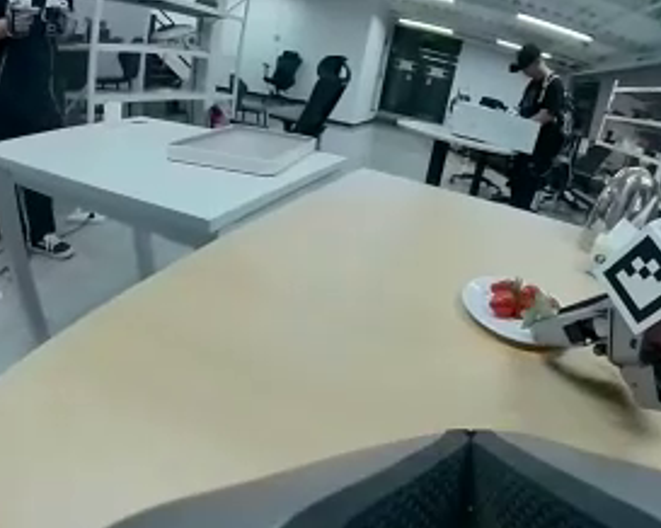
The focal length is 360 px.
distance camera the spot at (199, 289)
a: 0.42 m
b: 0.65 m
a: 0.42 m
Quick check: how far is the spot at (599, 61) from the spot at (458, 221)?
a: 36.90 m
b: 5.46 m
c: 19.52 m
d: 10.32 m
b: 5.46 m
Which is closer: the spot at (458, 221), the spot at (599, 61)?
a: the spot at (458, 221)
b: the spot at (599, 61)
a: the spot at (458, 221)
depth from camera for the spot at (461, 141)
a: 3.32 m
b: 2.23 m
b: 2.23 m
